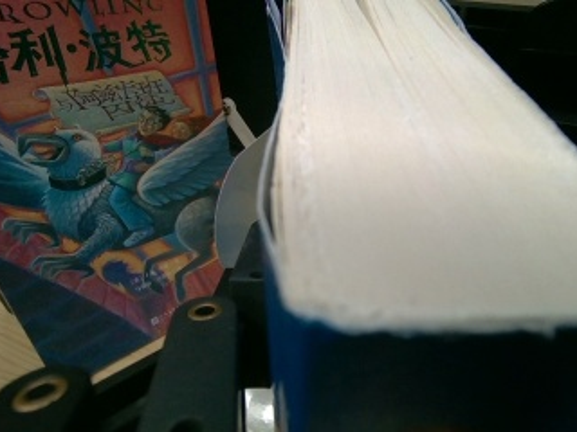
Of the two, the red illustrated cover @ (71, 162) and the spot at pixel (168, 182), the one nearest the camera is the red illustrated cover @ (71, 162).
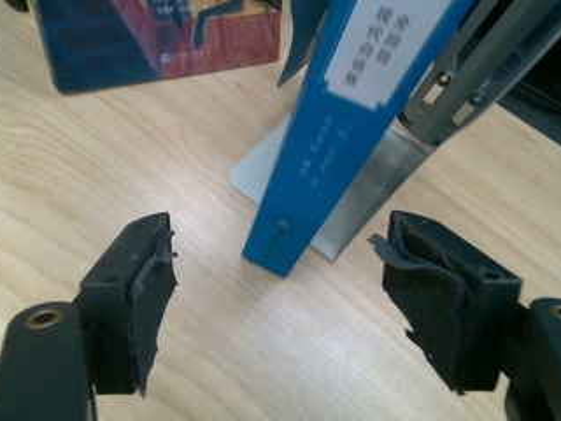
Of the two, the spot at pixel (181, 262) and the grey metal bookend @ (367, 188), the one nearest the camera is the spot at pixel (181, 262).
